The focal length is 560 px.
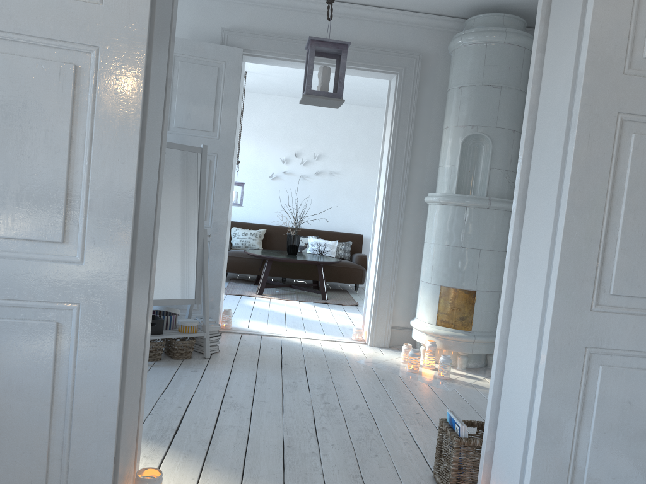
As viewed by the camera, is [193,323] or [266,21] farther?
[266,21]

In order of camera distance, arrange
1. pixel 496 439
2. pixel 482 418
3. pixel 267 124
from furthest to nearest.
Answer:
1. pixel 267 124
2. pixel 482 418
3. pixel 496 439

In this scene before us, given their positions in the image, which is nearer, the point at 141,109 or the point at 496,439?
the point at 141,109

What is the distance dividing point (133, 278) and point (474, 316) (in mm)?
3131

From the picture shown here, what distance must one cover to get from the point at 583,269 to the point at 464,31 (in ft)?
10.3

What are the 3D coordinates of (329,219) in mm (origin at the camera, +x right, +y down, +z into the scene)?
(104, -511, 8750)

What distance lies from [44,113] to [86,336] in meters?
0.63

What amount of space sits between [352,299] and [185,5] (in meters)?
4.14

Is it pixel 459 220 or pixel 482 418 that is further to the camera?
pixel 459 220

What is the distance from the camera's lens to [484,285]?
168 inches

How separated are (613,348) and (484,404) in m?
1.92

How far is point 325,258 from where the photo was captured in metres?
7.53

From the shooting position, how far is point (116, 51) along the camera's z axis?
1.55 m

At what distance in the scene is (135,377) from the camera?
184 cm

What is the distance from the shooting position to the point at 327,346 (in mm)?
4653

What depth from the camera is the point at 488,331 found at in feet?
14.1

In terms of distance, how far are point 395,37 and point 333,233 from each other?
4168 mm

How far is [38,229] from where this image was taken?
1.55 metres

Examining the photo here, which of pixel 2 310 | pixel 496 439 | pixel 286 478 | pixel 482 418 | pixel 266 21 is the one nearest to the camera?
pixel 2 310

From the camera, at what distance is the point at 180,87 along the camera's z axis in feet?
14.5

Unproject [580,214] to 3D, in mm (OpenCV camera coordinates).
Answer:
(778, -114, 1692)

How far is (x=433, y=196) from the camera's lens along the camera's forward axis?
4.42 metres

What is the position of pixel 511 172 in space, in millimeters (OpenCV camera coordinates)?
(1454, -613, 4319)
